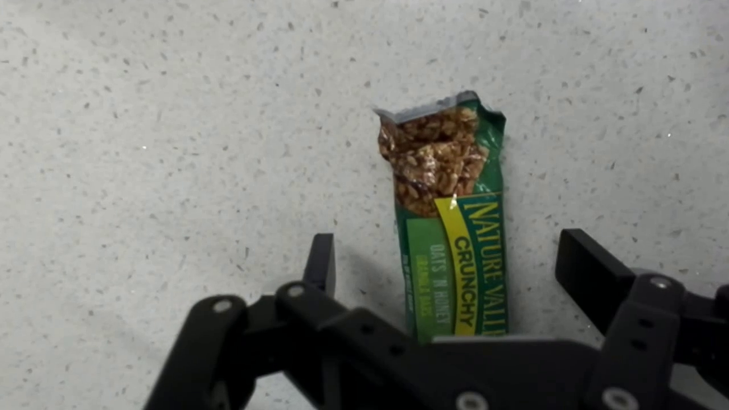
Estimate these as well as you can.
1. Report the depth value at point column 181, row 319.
I'd say 202 mm.
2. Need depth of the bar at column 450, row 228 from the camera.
I'd say 162 mm.
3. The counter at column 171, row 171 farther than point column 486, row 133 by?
30 mm behind.
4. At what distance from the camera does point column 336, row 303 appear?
109 mm, roughly.
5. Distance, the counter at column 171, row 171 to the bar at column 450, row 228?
Around 128 mm, point to point.
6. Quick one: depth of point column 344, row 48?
Around 174 mm.
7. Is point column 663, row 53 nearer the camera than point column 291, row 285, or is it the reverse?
Should be point column 291, row 285.
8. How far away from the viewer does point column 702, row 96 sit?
It's 162 mm away.
